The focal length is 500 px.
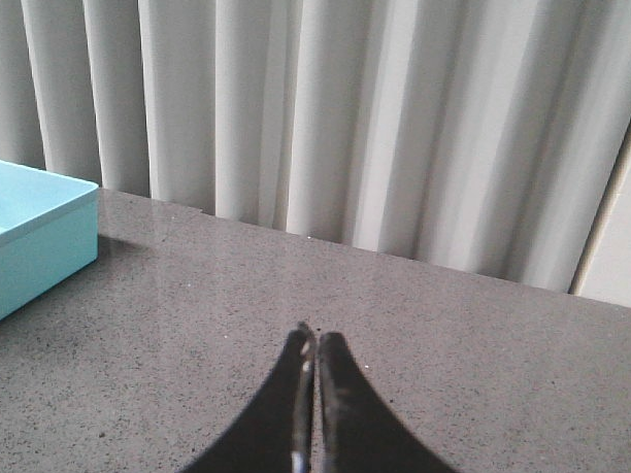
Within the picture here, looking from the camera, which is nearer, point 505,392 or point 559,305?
point 505,392

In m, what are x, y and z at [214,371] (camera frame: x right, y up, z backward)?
(-0.100, -0.134, -0.506)

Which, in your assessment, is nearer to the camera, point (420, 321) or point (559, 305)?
point (420, 321)

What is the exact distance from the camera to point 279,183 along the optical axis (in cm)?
78.8

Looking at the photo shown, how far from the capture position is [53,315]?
1.829ft

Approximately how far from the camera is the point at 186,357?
520mm

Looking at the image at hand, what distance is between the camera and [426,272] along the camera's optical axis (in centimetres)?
71.4

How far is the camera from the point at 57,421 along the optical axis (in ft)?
1.431

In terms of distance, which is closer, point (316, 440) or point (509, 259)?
point (316, 440)

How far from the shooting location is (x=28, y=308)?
564mm

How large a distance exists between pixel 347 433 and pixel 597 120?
0.648 meters

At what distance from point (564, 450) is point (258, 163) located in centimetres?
54.2

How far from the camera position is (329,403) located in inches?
3.27

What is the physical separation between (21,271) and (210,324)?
0.673 ft

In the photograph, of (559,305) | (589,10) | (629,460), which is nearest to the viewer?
(629,460)

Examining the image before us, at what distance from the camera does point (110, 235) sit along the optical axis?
723mm

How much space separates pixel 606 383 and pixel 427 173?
1.103ft

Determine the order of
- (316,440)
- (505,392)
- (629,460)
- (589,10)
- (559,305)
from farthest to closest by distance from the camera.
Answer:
(559,305) > (589,10) > (505,392) > (629,460) > (316,440)

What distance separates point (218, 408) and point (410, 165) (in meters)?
0.411

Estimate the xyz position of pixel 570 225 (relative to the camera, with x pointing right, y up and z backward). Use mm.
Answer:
(332, 15, -659)

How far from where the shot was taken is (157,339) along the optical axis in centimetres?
54.0

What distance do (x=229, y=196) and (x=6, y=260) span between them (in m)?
0.343

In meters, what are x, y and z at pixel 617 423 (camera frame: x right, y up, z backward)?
(0.290, -0.179, -0.491)
